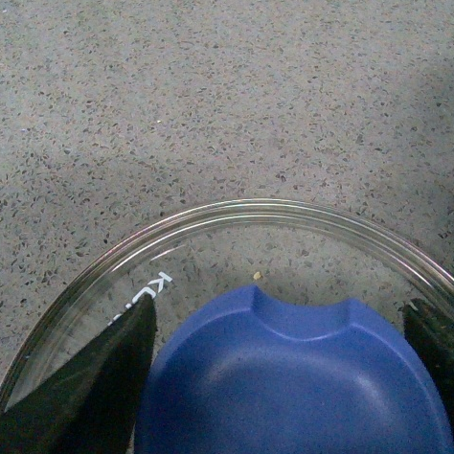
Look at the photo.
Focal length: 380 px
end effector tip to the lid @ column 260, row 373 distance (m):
0.023
